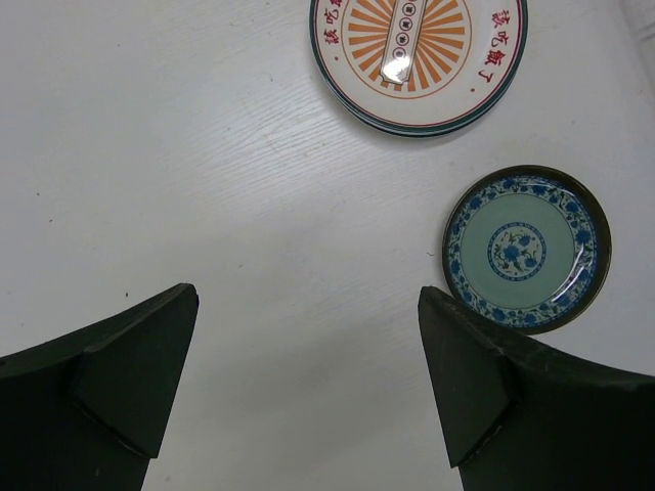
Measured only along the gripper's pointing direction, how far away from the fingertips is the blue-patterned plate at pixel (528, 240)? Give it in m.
about 0.156 m
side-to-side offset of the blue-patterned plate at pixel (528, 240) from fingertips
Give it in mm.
right 194 mm
